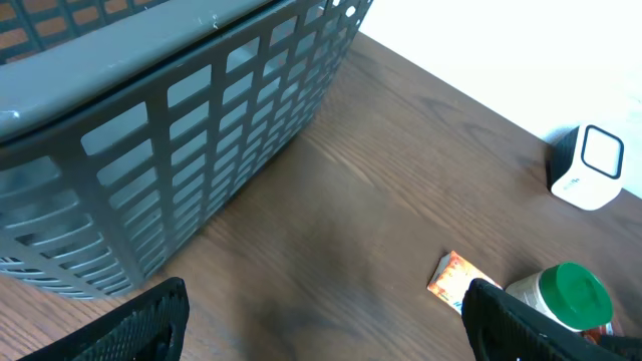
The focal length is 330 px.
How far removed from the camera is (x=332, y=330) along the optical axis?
326 mm

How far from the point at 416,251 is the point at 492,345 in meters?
0.334

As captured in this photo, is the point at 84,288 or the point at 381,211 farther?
the point at 381,211

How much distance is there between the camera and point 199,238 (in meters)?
0.340

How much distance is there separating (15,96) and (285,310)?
29.5 cm

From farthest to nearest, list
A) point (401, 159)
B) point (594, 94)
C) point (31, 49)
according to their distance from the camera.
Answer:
1. point (594, 94)
2. point (401, 159)
3. point (31, 49)

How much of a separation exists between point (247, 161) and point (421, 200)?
266 mm

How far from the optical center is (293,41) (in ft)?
0.657

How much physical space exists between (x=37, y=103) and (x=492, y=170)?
571mm

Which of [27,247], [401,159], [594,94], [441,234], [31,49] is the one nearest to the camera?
[27,247]

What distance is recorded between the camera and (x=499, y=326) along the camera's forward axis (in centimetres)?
7.7

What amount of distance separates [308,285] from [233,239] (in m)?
0.094

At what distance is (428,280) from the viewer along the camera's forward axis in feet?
1.271

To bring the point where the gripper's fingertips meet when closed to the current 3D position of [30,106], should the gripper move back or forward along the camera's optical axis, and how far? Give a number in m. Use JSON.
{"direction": "back", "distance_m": 0.025}

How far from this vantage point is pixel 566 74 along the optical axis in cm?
53.9

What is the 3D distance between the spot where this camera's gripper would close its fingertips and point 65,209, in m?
0.112

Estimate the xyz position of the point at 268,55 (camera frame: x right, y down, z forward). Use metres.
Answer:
(-0.031, -0.071, 0.183)

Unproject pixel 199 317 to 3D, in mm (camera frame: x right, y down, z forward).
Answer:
(-116, 126, 299)

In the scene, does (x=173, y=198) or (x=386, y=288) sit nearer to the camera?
(x=173, y=198)

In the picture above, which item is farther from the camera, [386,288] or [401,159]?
[401,159]

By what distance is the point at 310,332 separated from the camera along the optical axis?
319mm

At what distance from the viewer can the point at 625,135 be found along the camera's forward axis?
1.825ft

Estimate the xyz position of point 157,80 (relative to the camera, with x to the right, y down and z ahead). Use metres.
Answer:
(-0.057, -0.035, 0.111)

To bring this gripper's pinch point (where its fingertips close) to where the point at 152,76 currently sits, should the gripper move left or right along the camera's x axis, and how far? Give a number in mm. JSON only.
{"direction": "left", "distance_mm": 54}

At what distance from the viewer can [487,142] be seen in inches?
22.41

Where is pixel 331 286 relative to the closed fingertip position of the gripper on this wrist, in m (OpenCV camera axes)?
(0.009, 0.080, 0.256)

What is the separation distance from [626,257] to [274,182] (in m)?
0.558
